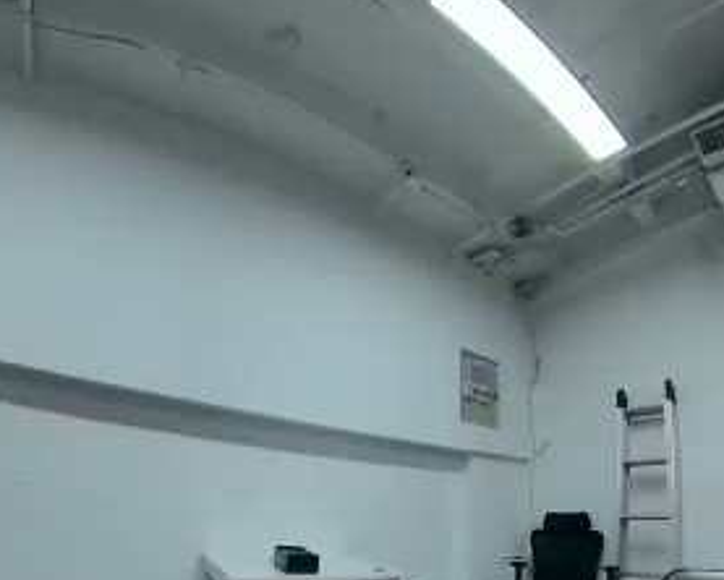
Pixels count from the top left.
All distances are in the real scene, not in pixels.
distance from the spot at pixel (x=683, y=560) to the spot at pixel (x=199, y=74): 4.20 m
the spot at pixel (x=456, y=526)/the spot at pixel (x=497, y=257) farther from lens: the spot at pixel (x=497, y=257)
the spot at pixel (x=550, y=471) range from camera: 2.75 m
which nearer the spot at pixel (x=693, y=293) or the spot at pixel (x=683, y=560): the spot at pixel (x=683, y=560)
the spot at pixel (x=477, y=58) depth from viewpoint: 2.18 m
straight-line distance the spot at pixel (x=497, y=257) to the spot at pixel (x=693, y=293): 1.58 m
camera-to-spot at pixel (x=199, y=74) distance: 2.26 m
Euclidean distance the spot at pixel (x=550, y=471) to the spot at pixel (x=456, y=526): 0.94 m
